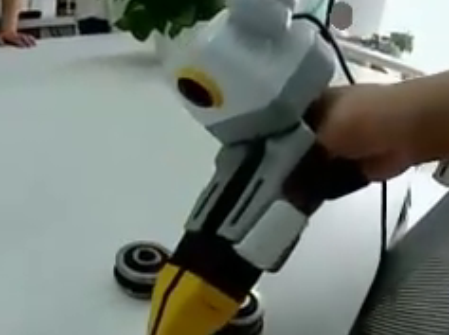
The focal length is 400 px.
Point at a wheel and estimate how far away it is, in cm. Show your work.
Location: (139, 262)
Edge pixels: (125, 293), (149, 243)
Apparent size = √((149 − 125)² + (293 − 243)²) = 55 px
Actual size ≈ 3.9 cm
Distance from the camera = focal length × actual size ÷ apparent size = 400 × 3.9 ÷ 55 = 28.4 cm
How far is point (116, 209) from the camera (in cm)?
35.5
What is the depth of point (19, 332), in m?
0.218
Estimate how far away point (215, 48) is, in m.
0.179
